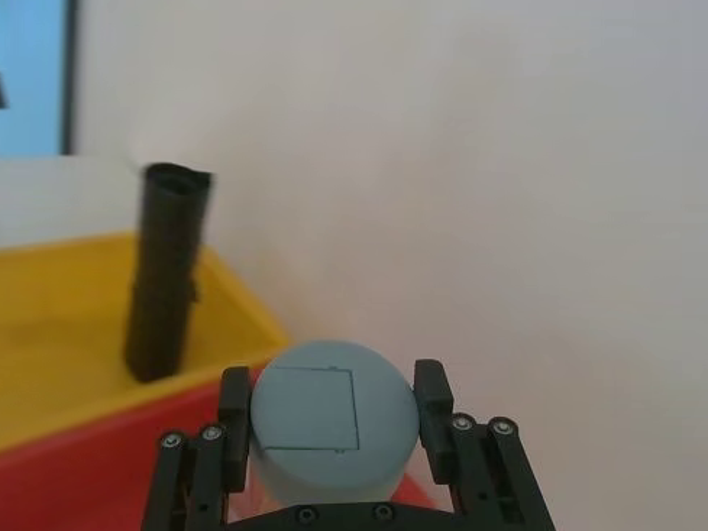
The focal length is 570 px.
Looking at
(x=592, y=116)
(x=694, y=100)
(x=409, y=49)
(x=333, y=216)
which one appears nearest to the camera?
(x=694, y=100)

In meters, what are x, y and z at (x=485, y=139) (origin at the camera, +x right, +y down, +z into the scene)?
(0.074, -0.071, 0.328)

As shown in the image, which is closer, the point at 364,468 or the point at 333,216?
the point at 364,468

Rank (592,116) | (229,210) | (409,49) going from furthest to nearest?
(229,210) > (409,49) > (592,116)

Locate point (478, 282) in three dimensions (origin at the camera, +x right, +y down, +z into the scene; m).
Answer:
(0.074, 0.010, 0.347)

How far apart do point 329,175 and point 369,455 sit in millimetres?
299

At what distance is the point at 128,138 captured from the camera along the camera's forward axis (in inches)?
28.12

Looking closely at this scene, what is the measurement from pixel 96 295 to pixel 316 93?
24.7 cm

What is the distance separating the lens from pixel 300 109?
44.6 centimetres

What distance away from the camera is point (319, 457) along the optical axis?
0.156m

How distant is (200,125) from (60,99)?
17.69 inches

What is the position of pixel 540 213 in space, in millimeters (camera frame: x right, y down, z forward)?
(99, -28, 310)

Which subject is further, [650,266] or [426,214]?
[426,214]

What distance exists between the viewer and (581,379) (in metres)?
0.309

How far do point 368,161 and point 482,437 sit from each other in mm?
273

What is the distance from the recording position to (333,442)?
15.9cm

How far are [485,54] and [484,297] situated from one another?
138mm

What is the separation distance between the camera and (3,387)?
1.240 ft

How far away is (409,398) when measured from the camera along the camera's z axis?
0.556 ft

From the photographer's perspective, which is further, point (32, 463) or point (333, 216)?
point (333, 216)

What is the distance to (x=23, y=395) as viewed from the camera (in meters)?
0.377

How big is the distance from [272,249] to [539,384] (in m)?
0.260

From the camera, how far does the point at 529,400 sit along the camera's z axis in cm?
33.4
